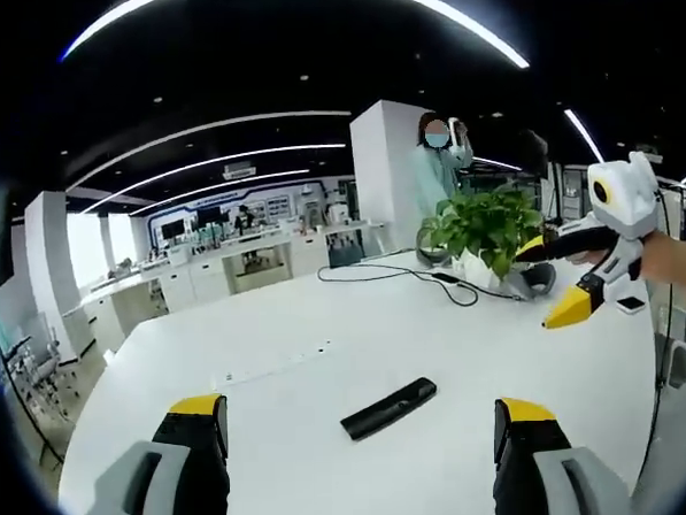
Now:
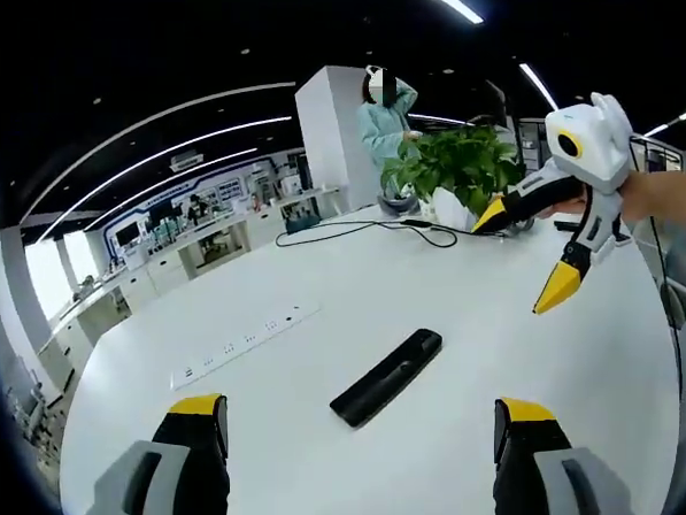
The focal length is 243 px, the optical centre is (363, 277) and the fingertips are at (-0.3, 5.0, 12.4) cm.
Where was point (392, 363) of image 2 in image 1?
[391, 401]
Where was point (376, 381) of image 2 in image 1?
[377, 410]
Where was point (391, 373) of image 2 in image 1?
[390, 407]
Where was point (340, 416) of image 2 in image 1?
[347, 432]
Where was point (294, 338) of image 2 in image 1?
[315, 369]
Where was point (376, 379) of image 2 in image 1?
[377, 409]
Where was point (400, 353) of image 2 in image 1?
[400, 394]
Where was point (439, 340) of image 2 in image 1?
[434, 389]
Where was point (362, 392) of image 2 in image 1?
[365, 416]
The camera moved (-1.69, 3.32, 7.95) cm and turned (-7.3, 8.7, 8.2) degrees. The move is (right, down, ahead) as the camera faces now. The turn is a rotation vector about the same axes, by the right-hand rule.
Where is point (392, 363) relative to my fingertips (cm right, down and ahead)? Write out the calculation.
In image 1: (391, 401)
Lens distortion: too large to triangulate
Estimated depth ≈ 25.2 cm
Right of the camera ≈ 3.2 cm
Down from the camera ≈ 9.4 cm
Offset = (right, down, depth) − fingertips = (3.2, 9.4, 25.2) − (-0.3, 5.0, 12.4) = (3.5, 4.4, 12.8) cm
Is that point where the fingertips would close? no
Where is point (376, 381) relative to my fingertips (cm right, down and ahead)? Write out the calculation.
In image 1: (377, 410)
Lens distortion: too large to triangulate
Estimated depth ≈ 23.4 cm
Right of the camera ≈ 1.3 cm
Down from the camera ≈ 10.7 cm
Offset = (right, down, depth) − fingertips = (1.3, 10.7, 23.4) − (-0.3, 5.0, 12.4) = (1.6, 5.7, 11.0) cm
Is that point where the fingertips would close? no
